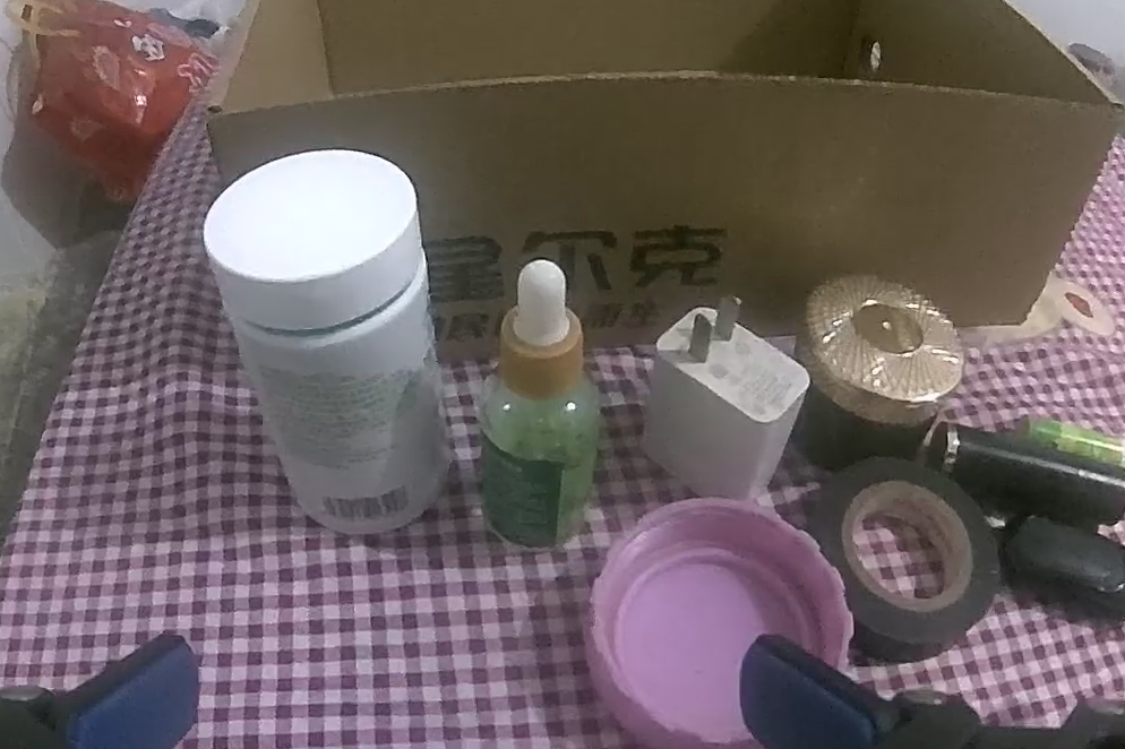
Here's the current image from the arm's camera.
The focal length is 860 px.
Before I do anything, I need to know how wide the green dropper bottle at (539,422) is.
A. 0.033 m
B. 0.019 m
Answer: A.
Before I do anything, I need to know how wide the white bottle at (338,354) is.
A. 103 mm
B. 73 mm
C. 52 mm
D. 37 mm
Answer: C.
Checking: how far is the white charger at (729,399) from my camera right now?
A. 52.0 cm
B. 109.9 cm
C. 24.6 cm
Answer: C.
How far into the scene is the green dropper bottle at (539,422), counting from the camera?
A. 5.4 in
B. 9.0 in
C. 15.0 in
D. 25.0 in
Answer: B.
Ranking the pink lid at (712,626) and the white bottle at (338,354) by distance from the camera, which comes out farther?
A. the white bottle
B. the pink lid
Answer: B.
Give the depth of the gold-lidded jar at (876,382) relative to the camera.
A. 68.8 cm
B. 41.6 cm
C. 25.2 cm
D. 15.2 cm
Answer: C.
